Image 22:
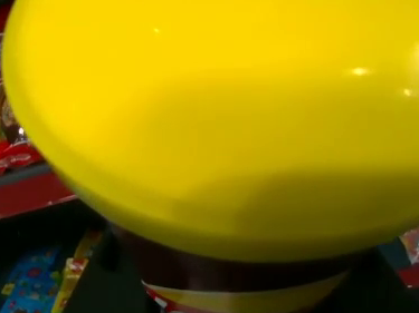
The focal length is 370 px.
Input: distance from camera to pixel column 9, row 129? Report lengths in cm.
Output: 46.4 cm
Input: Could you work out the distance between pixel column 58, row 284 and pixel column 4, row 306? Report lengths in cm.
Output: 14.0 cm
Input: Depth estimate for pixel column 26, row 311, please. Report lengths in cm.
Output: 80.1 cm
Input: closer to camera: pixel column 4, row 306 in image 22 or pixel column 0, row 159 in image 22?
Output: Pixel column 0, row 159 in image 22
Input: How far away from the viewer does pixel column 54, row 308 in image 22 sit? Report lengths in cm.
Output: 77.6 cm
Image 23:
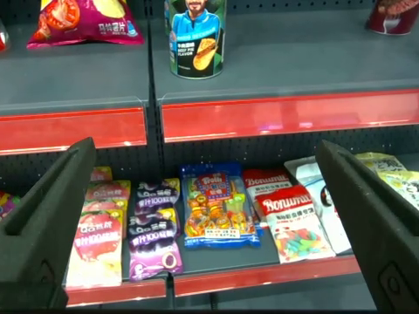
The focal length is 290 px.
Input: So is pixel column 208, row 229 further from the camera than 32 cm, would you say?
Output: Yes
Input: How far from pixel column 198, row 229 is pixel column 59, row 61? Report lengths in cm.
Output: 41.9 cm
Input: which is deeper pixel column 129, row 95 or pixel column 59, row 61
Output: Pixel column 59, row 61
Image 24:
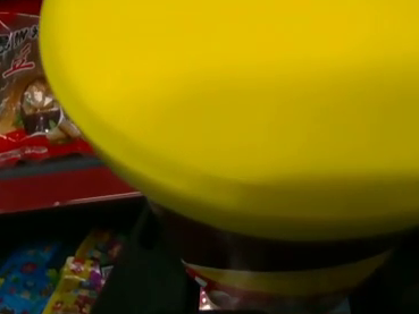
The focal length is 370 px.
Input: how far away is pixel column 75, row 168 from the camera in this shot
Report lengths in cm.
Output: 43.8 cm
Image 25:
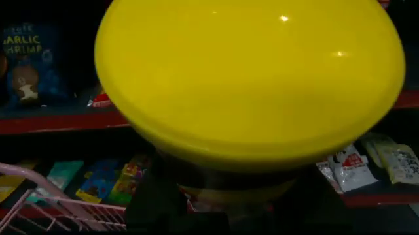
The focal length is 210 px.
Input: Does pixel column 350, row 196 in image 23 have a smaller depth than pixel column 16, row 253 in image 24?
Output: Yes
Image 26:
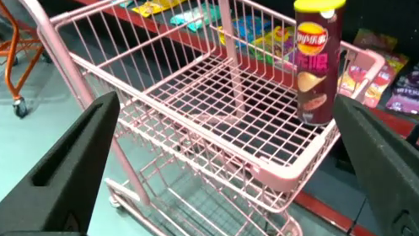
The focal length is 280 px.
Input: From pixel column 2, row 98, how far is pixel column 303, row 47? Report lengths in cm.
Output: 171.9 cm
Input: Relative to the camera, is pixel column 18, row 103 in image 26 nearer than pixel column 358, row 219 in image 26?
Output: No
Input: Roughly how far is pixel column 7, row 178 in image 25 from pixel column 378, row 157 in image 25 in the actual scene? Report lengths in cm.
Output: 153.0 cm
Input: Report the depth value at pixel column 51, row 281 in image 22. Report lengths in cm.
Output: 83.5 cm
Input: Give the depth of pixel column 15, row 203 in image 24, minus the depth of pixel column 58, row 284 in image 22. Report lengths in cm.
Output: -36.7 cm
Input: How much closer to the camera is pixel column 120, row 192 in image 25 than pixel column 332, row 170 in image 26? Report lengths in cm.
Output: 16.7 cm
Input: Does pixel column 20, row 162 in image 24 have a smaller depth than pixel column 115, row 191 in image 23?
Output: Yes
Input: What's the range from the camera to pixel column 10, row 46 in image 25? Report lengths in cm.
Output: 58.2 cm
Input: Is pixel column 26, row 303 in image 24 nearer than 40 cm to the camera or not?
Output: No
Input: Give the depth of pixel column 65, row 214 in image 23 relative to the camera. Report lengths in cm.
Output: 8.7 cm
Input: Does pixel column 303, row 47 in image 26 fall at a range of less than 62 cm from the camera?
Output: Yes
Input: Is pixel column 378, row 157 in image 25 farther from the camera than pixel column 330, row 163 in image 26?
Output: No
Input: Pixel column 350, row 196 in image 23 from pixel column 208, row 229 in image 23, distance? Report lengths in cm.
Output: 53.6 cm
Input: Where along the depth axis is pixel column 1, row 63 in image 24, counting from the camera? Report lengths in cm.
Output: 50.4 cm
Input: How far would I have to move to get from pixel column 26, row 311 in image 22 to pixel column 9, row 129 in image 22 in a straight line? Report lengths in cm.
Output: 54.2 cm
